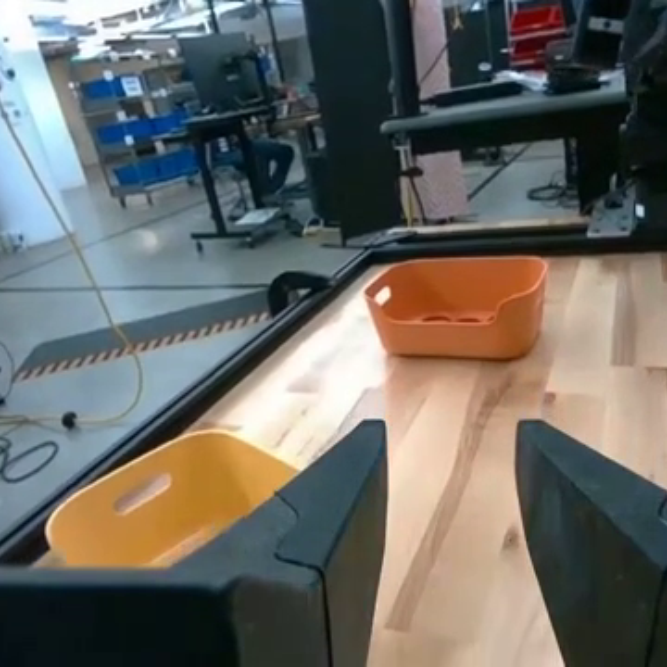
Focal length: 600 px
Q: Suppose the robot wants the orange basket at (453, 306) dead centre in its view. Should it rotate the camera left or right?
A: right
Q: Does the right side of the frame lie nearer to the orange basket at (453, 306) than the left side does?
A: yes
